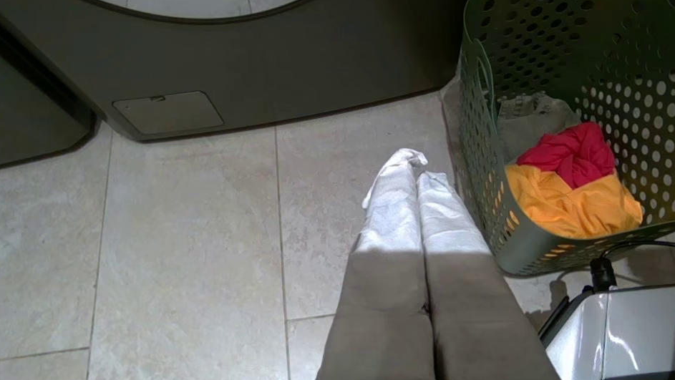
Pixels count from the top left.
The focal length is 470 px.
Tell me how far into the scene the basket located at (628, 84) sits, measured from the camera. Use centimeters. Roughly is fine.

about 70 centimeters

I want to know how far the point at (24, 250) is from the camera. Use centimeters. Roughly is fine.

about 96 centimeters

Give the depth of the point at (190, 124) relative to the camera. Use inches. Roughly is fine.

about 38 inches

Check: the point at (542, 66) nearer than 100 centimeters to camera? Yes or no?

yes

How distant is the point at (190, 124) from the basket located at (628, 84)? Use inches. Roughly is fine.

about 31 inches

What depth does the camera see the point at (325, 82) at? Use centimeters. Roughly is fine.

about 89 centimeters

